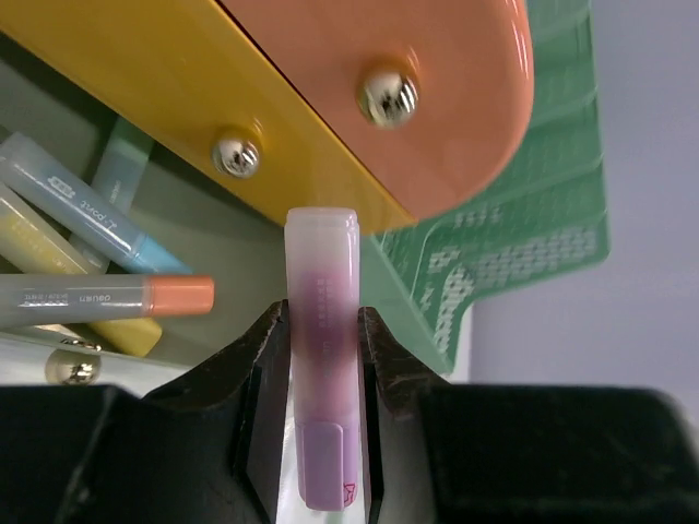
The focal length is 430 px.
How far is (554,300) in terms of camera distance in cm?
94.6

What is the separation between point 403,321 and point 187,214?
0.28 metres

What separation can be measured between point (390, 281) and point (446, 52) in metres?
0.30

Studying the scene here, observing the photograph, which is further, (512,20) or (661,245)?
(661,245)

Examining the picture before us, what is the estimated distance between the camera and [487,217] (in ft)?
2.08

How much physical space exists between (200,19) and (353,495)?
187mm

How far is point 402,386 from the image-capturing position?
0.256 ft

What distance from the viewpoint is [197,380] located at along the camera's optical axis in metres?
0.08

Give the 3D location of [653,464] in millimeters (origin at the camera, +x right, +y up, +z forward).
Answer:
(22, -14, 30)

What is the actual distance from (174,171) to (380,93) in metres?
0.18

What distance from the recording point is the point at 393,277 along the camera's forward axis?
42.6cm

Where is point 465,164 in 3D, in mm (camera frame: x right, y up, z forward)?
(57, 47, 196)

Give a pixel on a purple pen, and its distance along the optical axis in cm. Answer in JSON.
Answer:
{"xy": [322, 274], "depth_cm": 14.4}

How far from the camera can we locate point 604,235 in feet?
1.88

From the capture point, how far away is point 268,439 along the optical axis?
99mm

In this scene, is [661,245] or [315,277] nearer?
[315,277]

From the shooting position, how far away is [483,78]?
0.15 m

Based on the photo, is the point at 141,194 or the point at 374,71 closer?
the point at 374,71
